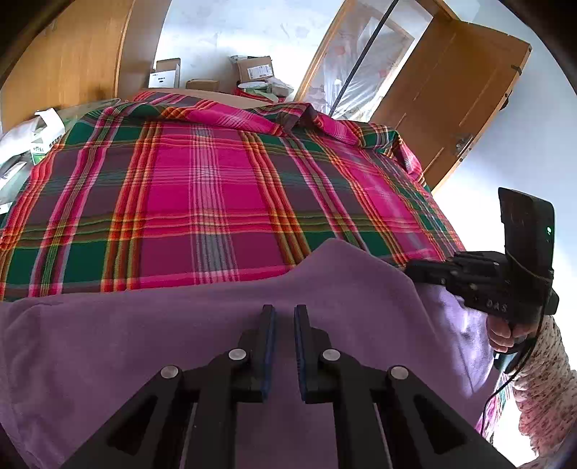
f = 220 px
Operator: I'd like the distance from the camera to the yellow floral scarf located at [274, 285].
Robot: This photo doesn't show any yellow floral scarf.
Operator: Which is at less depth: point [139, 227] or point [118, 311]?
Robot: point [118, 311]
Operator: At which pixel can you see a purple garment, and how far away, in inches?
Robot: [180, 342], 4.0 inches
